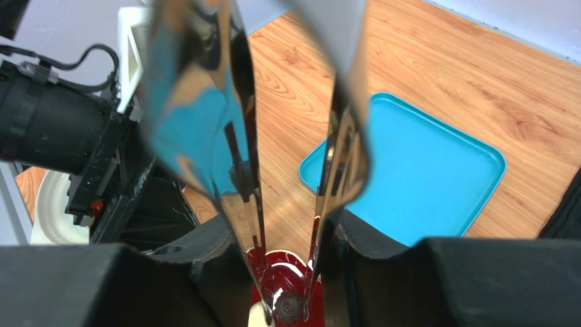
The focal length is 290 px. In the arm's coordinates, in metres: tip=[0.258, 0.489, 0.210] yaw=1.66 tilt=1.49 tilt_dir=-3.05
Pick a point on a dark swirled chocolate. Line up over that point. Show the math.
Dark swirled chocolate: pixel (290, 306)
Going straight down, the gripper lands at: (303, 280)
Error right in the picture ≈ -0.013 m
Error up in the picture ≈ -0.025 m
Picture right, in the arm's axes = (cos(yaw), sin(yaw)) = (cos(1.66), sin(1.66)) = (-0.089, 0.996)
Picture up, in the arm's axes = (-sin(yaw), cos(yaw)) = (-0.996, -0.089)
Move = error right · picture right + error up · picture up = -0.013 · (-0.089, 0.996) + (-0.025) · (-0.996, -0.089) = (0.026, -0.011) m
Target = tip + move = (0.258, 0.489) + (0.026, -0.011) = (0.284, 0.478) m
Distance to move = √(0.026² + (-0.011)²) = 0.028 m
Lined up before moving (within 0.02 m)? 0.028 ≥ 0.02, so no
